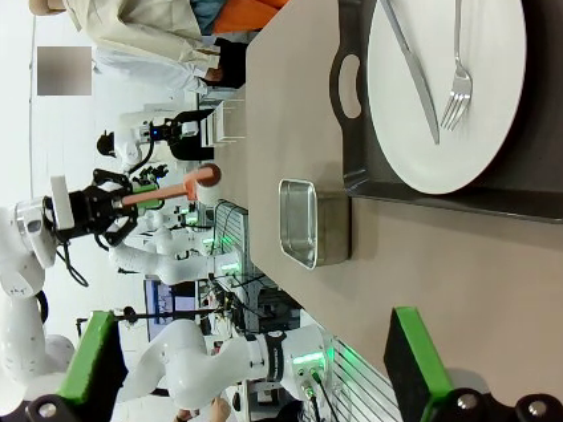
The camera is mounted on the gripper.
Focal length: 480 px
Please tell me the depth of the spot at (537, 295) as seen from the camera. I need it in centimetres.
~34 cm
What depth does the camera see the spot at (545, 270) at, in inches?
~13 in
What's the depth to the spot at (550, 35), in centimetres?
~30 cm
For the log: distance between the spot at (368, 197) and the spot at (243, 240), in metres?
~1.76 m
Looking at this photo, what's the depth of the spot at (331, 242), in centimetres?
~66 cm
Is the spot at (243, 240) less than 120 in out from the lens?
Yes
